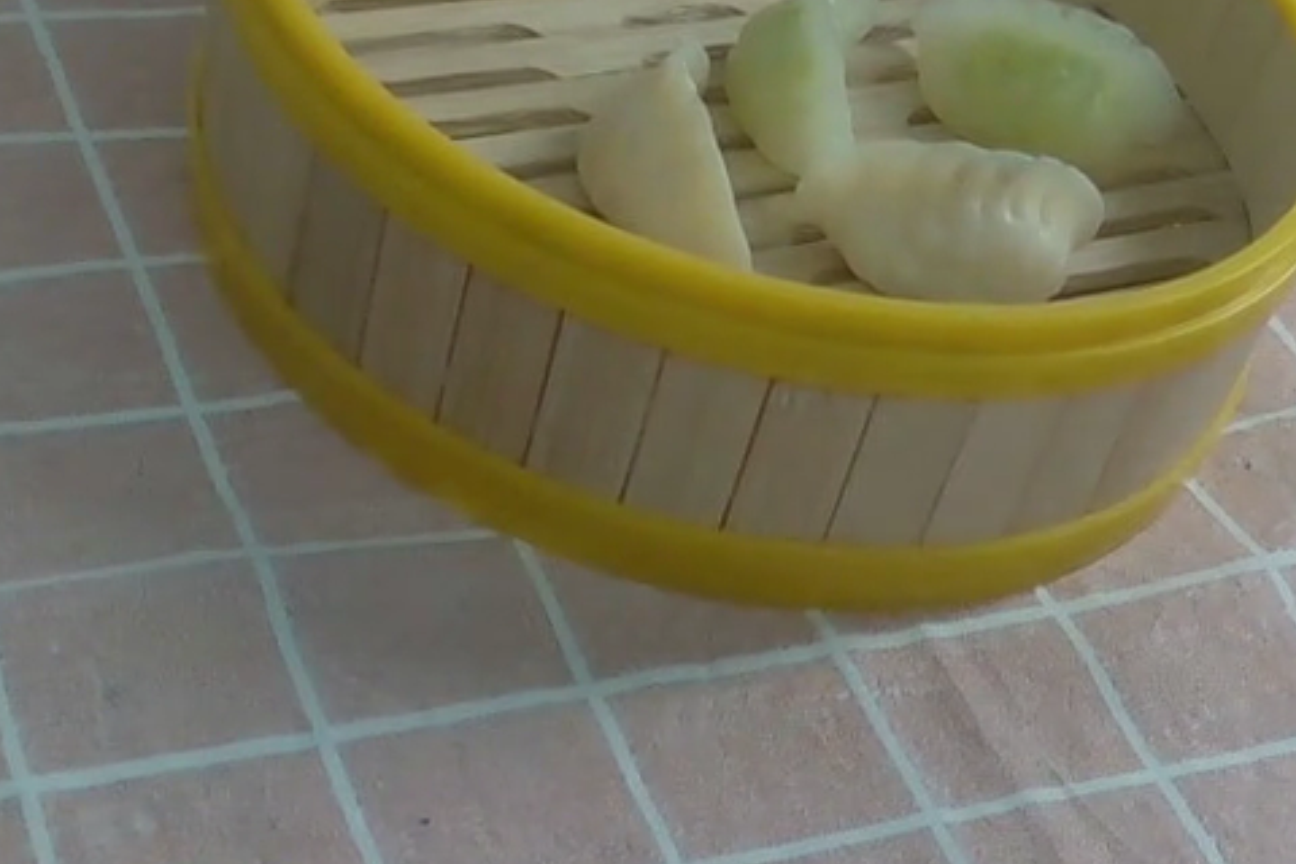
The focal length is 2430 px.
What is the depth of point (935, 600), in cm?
45.1
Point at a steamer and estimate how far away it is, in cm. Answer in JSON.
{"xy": [714, 414], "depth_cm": 40.1}
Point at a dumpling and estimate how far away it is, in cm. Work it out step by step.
Pixel: (951, 220)
Edges: (809, 215), (1092, 230)
Apparent size = sqrt((1092 - 809)**2 + (230 - 215)**2) = 283 px
Physical size ~ 5.3 cm
Depth = focal length * physical size / apparent size = 2430 * 5.3 / 283 = 45.5 cm
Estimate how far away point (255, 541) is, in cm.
42.5
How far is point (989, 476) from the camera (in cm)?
42.5
